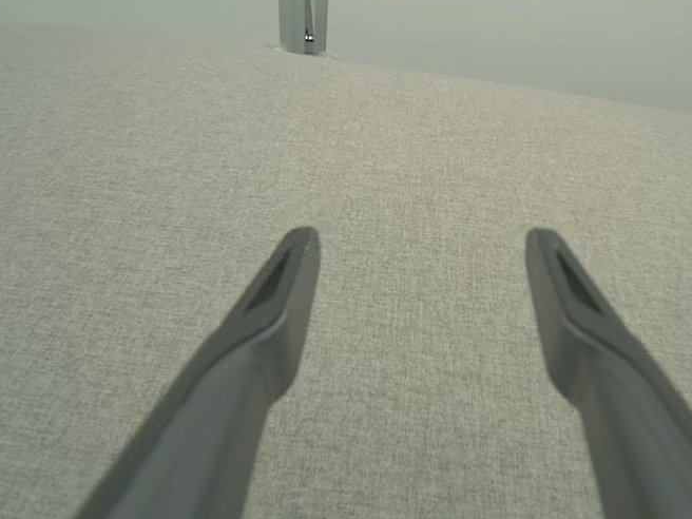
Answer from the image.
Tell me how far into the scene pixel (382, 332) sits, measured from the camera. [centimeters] 19.9 cm
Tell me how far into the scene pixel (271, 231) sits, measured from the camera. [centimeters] 23.4 cm
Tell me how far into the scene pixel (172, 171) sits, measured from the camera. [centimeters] 26.2 cm
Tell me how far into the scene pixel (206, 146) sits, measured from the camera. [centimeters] 28.1 cm
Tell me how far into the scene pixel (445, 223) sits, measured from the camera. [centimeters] 24.4 cm
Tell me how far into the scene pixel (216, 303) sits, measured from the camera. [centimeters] 20.7 cm
